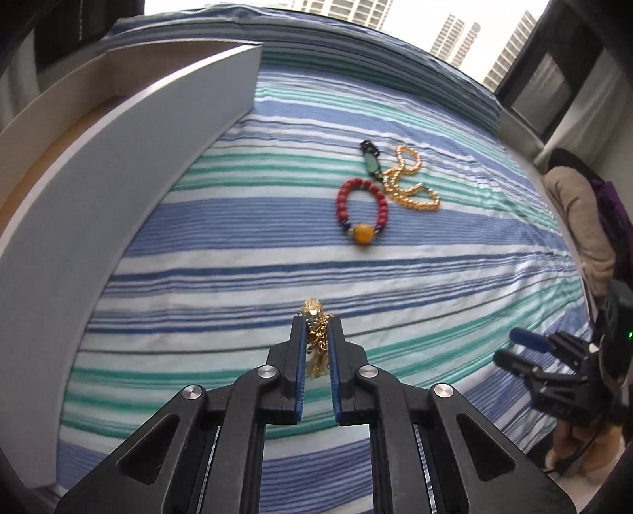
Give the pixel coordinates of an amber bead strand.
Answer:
(401, 196)

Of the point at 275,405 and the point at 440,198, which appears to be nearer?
the point at 275,405

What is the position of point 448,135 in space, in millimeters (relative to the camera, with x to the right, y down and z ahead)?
(280, -263, 408)

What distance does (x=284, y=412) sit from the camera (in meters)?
0.061

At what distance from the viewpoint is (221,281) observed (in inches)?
6.29

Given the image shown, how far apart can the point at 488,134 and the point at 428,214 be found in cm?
68.6

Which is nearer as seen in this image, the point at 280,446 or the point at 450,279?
the point at 280,446

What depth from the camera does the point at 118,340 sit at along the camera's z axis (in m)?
0.118

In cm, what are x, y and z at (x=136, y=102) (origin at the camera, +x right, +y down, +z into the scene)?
(-11.2, -9.9, 9.7)

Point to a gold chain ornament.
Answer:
(315, 340)

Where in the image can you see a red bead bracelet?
(362, 210)

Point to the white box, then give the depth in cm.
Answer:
(119, 190), 12.0 cm

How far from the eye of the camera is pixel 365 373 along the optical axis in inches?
2.80

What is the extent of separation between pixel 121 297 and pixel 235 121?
0.230 m

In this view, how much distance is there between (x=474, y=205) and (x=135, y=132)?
406 mm

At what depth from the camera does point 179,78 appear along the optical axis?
12.0 centimetres

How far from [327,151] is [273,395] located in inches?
10.14

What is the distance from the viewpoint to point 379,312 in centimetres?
17.9

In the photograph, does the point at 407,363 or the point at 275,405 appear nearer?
the point at 275,405

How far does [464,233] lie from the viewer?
0.259m

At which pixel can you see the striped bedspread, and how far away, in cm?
(396,277), 19.9 cm

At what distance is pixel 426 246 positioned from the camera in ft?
0.745

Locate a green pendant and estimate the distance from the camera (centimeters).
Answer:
(372, 162), 26.2 centimeters
